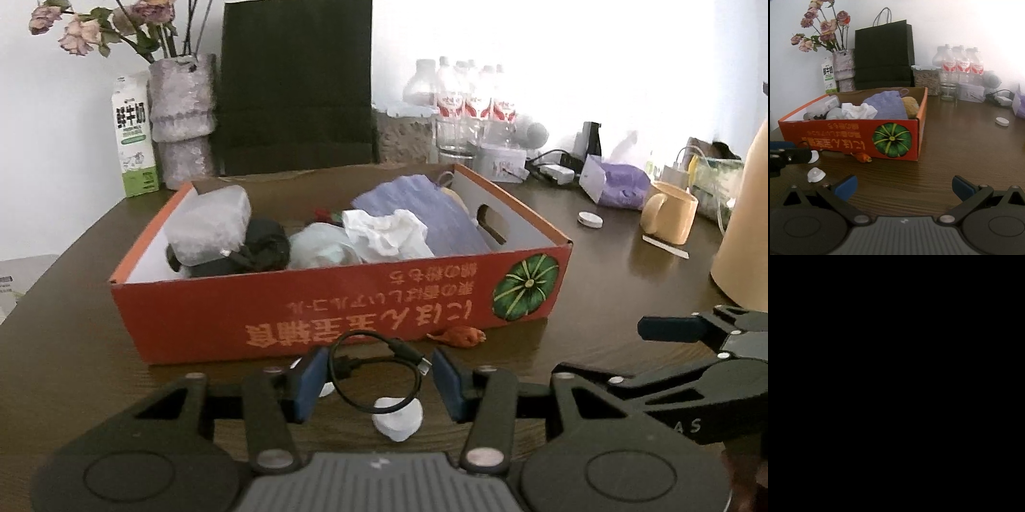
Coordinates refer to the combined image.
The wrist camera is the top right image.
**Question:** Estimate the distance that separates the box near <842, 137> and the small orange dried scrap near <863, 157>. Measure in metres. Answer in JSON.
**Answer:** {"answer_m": 0.050}

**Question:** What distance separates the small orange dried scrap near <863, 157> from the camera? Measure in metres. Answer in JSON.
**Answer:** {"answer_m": 0.227}

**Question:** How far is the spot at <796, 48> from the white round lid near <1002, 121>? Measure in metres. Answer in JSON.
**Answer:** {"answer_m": 1.275}

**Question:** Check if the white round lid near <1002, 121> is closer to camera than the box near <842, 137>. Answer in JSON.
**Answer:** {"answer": false}

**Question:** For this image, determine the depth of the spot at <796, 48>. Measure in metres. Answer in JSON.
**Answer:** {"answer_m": 0.770}

